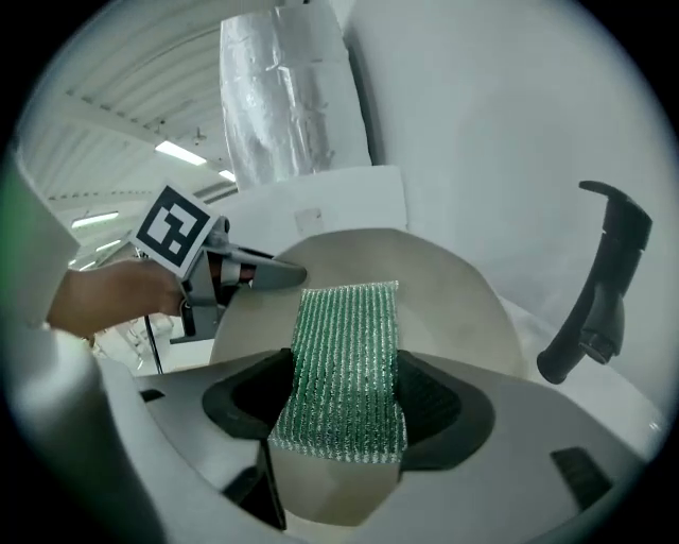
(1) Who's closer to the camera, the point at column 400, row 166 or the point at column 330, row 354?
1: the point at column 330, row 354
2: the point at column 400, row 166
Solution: 1
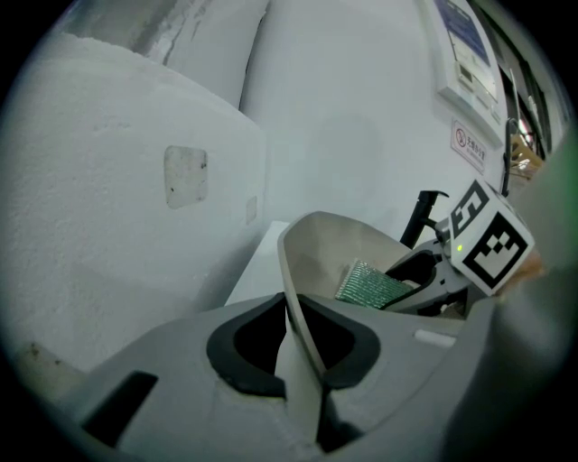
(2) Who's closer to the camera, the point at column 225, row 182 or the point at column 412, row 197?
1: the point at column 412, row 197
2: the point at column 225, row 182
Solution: 2
